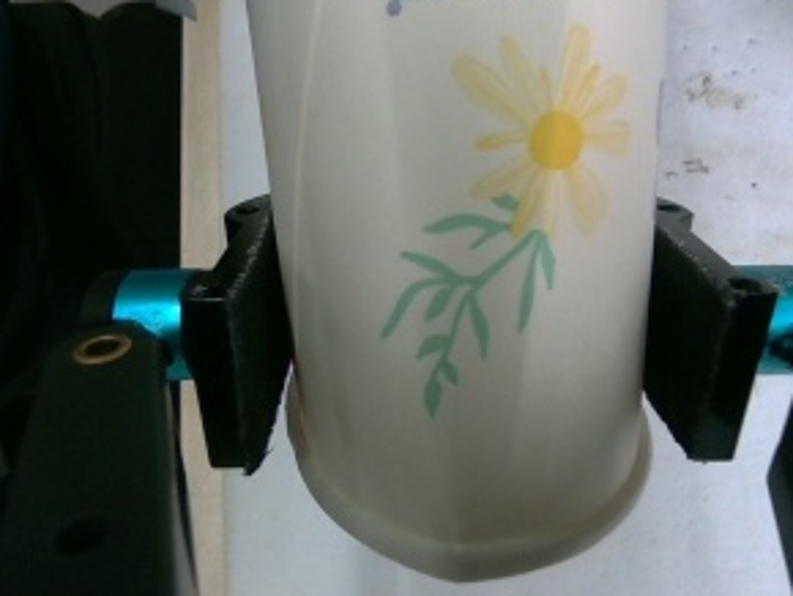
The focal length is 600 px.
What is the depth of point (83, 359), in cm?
6.8
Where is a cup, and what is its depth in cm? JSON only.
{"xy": [458, 56], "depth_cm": 6.7}
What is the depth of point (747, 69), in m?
0.217
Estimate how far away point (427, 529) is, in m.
0.083
